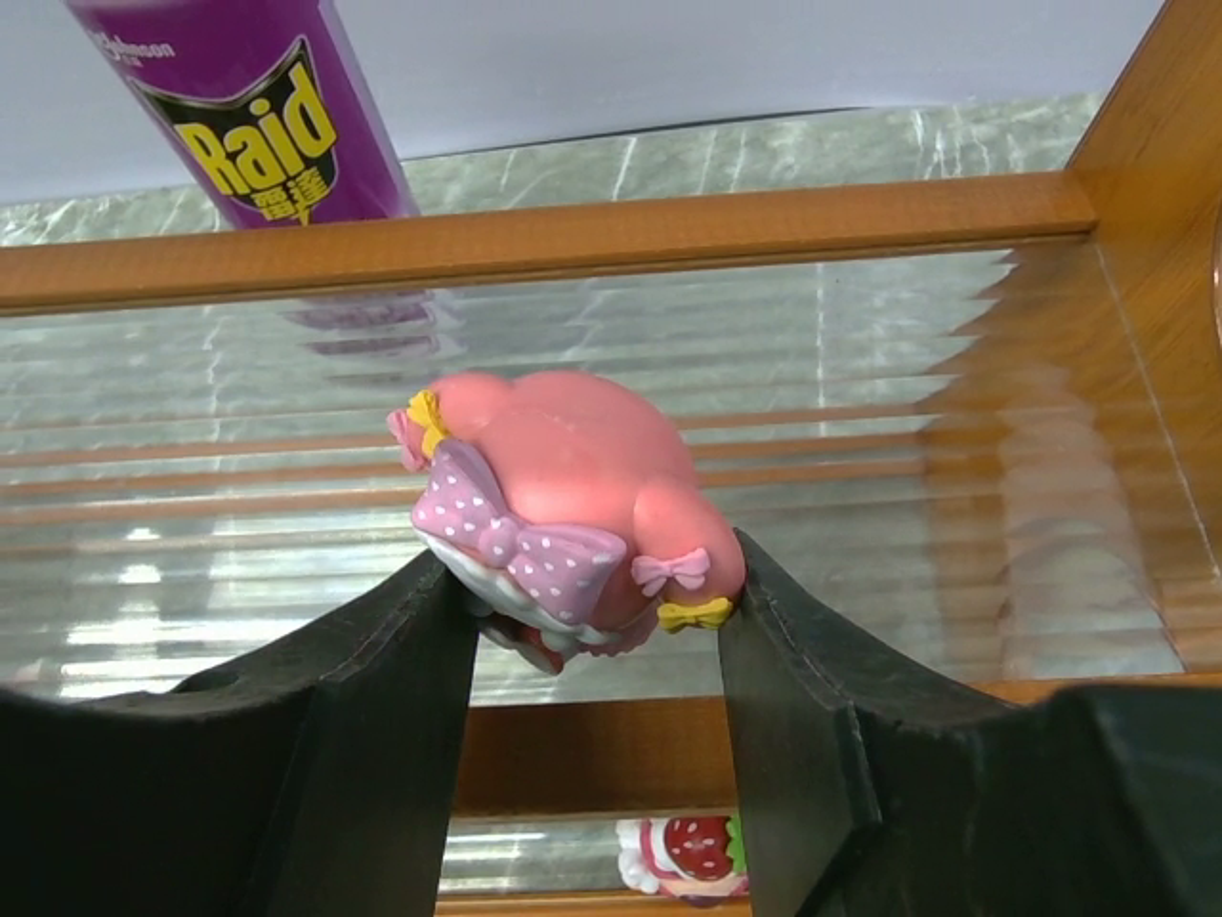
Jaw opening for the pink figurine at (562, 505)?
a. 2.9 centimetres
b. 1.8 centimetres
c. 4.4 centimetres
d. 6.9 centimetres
c
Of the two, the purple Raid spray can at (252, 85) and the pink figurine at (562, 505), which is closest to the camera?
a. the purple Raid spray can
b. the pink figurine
b
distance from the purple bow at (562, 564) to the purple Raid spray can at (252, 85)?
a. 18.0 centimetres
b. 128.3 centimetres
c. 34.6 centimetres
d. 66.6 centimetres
a
